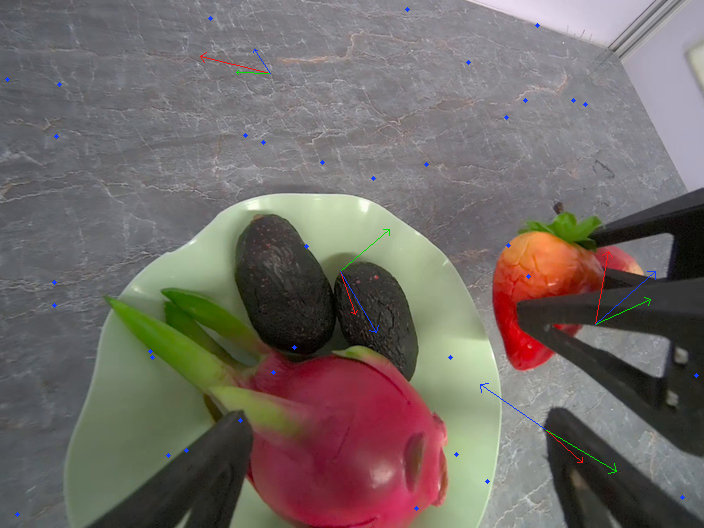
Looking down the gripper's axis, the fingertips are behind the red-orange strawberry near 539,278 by 6.4 centimetres.
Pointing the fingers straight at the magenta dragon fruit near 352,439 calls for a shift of 1.6 centimetres left and 4.1 centimetres down.
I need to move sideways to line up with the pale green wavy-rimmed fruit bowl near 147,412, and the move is 12.0 centimetres left.
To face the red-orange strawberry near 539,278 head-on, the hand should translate 7.4 centimetres right and 1.5 centimetres up.
